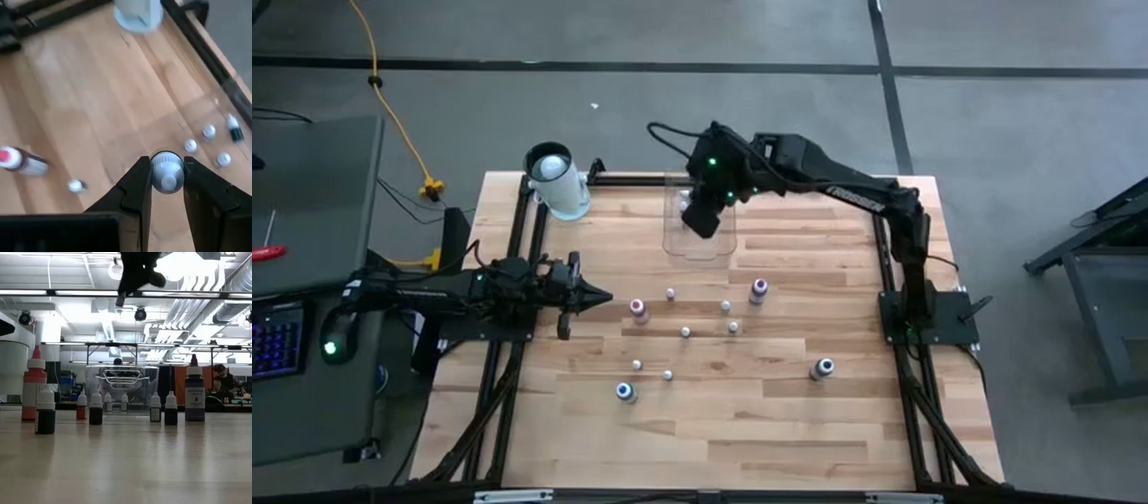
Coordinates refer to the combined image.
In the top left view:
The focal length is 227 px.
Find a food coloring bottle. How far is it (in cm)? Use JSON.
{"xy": [165, 171], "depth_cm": 9.6}
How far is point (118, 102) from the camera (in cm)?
42.5
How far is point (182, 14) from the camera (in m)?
0.472
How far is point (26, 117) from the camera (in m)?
0.417
